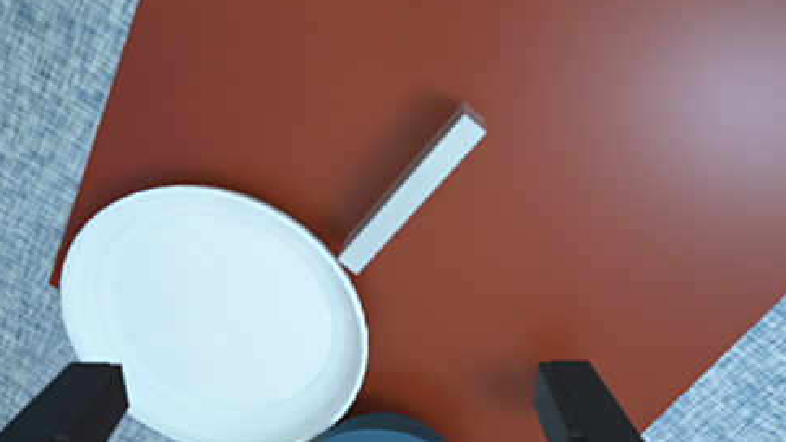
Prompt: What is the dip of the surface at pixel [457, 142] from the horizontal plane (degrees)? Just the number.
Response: 1

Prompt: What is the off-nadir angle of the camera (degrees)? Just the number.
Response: 25

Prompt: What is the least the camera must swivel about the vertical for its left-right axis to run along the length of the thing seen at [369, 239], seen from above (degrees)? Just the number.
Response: 52

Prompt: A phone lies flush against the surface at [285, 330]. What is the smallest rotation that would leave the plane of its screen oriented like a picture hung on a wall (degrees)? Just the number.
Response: 90

